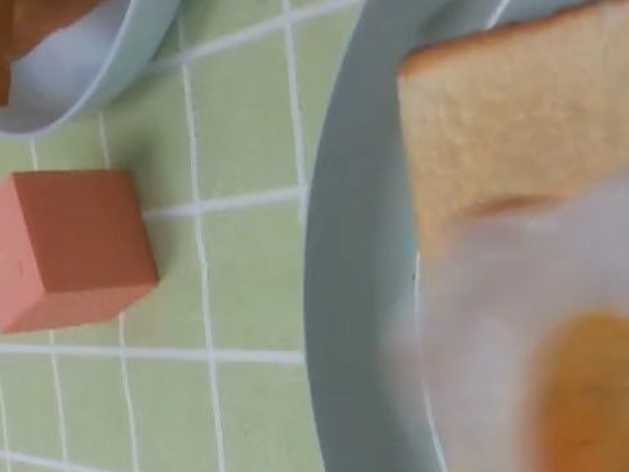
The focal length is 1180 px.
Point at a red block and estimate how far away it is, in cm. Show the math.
Position in the image: (68, 265)
Opposite edges: (47, 171), (81, 323)
Apparent span = √((81 − 47)² + (323 − 171)²) = 156 px
Real span ≈ 4.5 cm
Distance = focal length × real span ÷ apparent span = 1180 × 4.5 ÷ 156 = 34.0 cm
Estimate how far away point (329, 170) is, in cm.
23.8
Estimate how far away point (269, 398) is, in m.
0.296
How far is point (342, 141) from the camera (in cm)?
23.6
